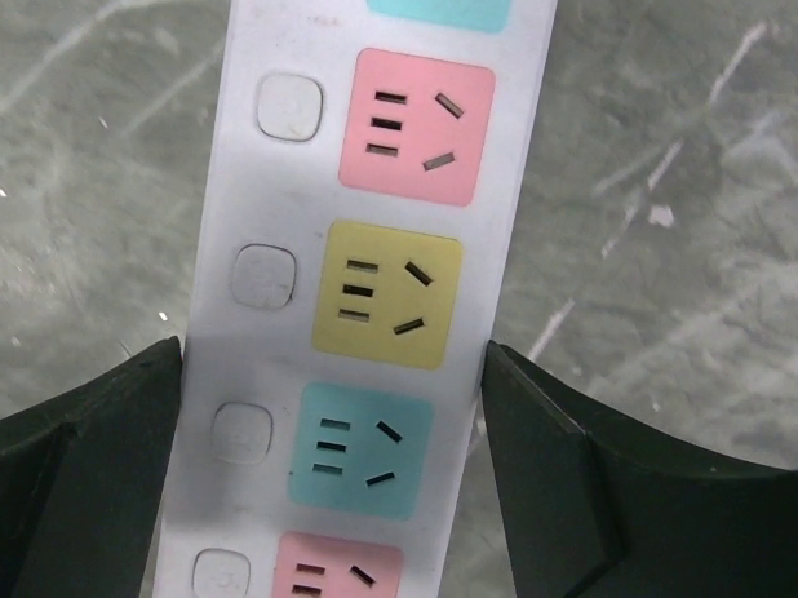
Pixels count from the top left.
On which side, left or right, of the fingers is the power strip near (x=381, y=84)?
right
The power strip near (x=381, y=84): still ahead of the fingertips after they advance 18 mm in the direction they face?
Yes
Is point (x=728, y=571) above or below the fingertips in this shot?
Below
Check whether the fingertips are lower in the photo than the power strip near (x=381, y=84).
Yes
